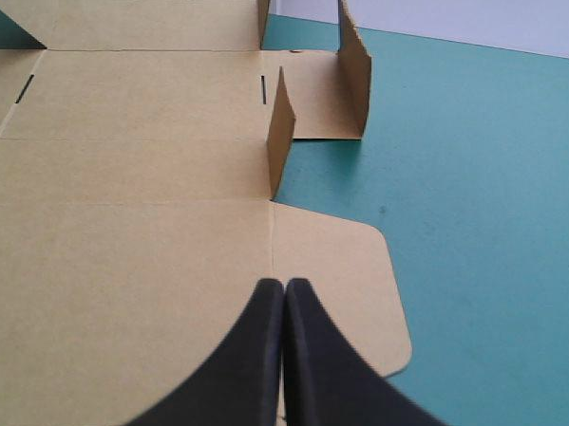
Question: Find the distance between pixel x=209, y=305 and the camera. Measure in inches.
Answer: 14.3in

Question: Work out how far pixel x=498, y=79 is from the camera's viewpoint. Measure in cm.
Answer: 59.7cm

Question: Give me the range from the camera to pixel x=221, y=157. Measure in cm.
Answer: 47.2cm

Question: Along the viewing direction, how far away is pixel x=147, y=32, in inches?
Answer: 24.7in

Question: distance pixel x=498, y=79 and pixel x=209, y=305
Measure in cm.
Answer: 47.1cm

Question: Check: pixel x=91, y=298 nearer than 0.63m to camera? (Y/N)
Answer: Y

